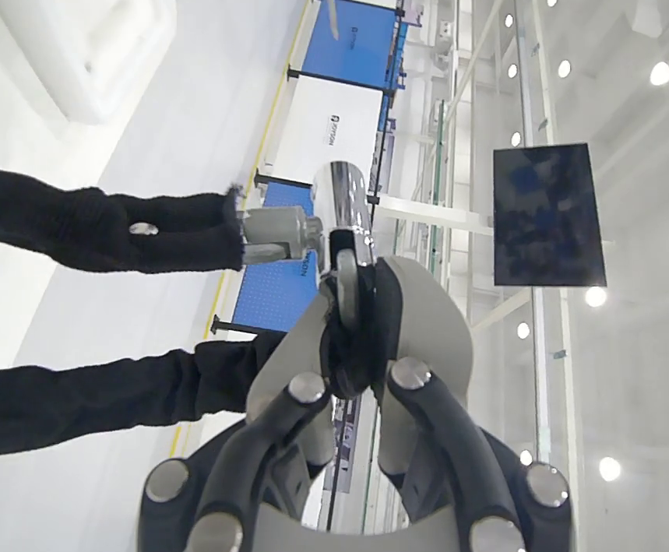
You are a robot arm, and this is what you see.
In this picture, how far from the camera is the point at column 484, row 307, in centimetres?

456.8 cm

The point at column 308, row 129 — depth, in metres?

3.467 m

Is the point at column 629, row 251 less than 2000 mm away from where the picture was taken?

No

